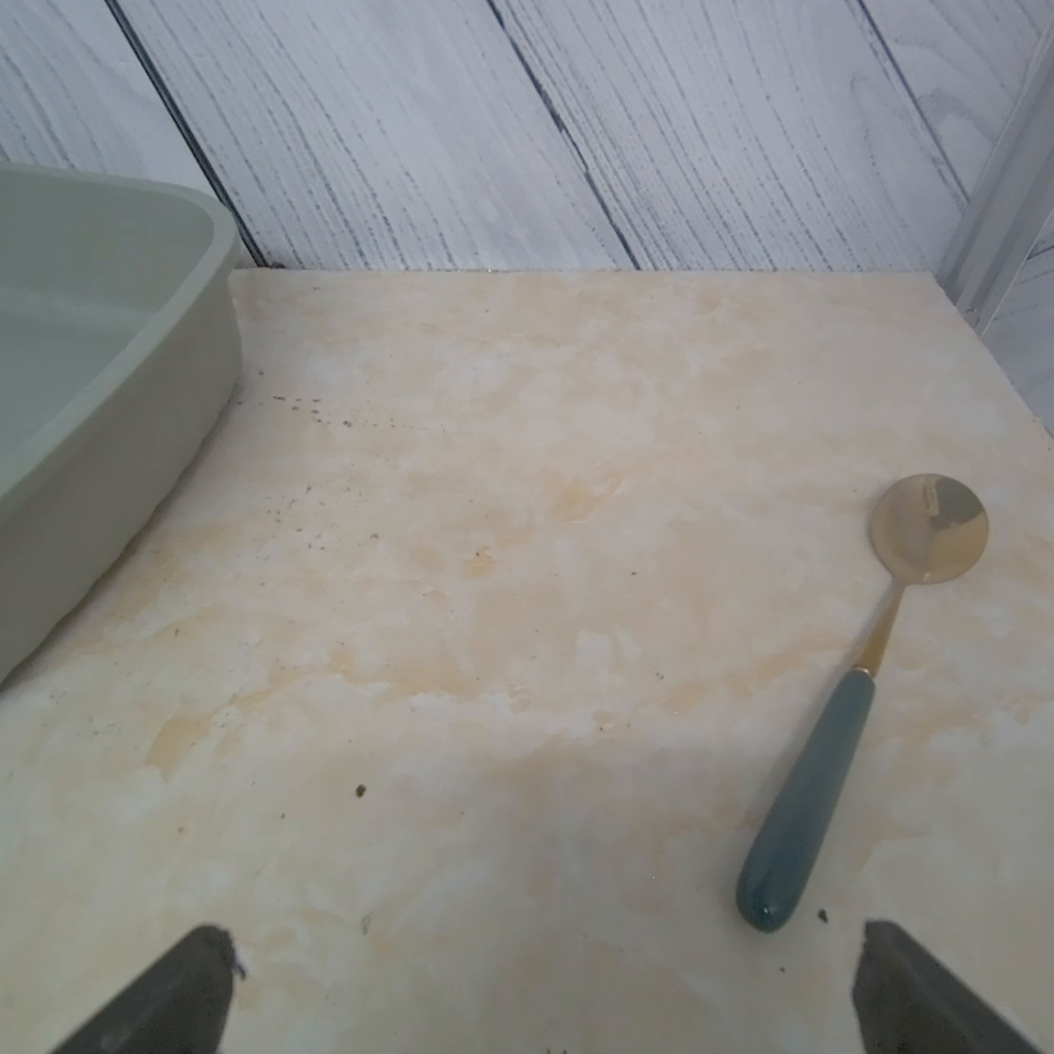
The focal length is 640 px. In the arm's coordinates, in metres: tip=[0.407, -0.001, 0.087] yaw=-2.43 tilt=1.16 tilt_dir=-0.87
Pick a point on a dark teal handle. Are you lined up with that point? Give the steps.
Dark teal handle: at (815, 788)
Spot straight below the gripper: (542, 1017)
Offset right in the picture ≈ 0.077 m
Offset up in the picture ≈ 0.051 m
Picture right, in the arm's axes = (cos(yaw), sin(yaw)) = (cos(-2.43), sin(-2.43)) = (-0.757, -0.653)
Picture up, in the arm's axes = (-sin(yaw), cos(yaw)) = (0.653, -0.757)
Move = offset right × picture right + offset up × picture up = 0.077 × (-0.757, -0.653) + 0.051 × (0.653, -0.757) = (-0.025, -0.089) m
Goal = tip + move = (0.407, -0.001) + (-0.025, -0.089) = (0.382, -0.090) m
Distance to move = √((-0.025)² + (-0.089)²) = 0.092 m
Lined up (within 0.02 m)? 0.092 ≥ 0.02, so no
